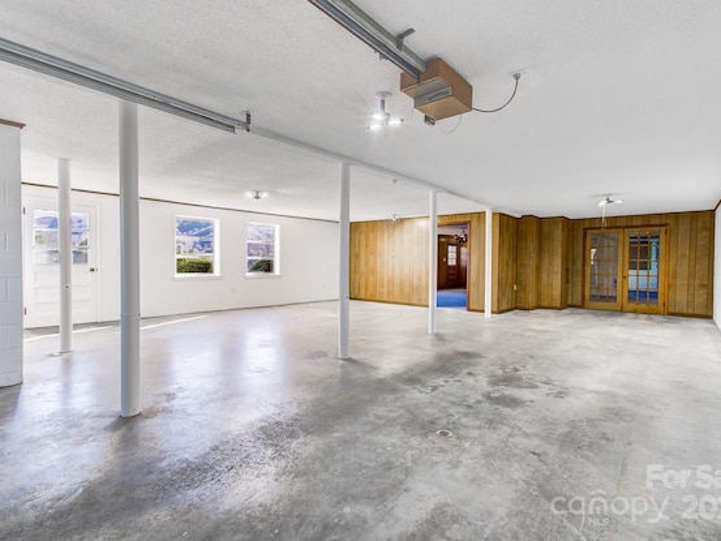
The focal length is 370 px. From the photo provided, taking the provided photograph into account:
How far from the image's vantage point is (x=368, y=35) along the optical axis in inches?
71.4

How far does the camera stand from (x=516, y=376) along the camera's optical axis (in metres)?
3.91

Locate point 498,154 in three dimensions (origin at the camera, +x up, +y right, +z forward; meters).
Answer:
(1.30, 1.55, 4.12)

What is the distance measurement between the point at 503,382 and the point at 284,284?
723cm

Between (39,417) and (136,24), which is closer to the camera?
(136,24)

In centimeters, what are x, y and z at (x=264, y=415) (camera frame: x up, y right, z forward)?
(-113, -75, 290)

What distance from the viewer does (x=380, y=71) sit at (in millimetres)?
2345

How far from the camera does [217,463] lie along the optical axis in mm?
2215

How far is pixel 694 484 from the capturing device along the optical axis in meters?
2.01

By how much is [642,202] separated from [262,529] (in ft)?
27.3

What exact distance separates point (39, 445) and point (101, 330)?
4.34 meters

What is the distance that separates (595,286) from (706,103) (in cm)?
771

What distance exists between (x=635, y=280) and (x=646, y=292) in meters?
0.34

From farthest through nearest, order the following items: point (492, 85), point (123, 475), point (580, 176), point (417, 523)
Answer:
point (580, 176) → point (492, 85) → point (123, 475) → point (417, 523)

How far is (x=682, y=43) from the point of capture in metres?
1.99

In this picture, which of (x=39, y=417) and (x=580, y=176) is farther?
(x=580, y=176)

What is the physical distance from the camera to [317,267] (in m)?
10.8

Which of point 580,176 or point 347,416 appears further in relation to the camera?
point 580,176

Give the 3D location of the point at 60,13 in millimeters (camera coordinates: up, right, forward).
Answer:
(1275, -1487, 1848)

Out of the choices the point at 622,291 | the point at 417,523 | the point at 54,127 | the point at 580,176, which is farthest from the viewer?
the point at 622,291

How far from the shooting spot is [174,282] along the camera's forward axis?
7910 millimetres

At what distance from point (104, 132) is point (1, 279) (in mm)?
1651

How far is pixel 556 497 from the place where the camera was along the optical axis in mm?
1895
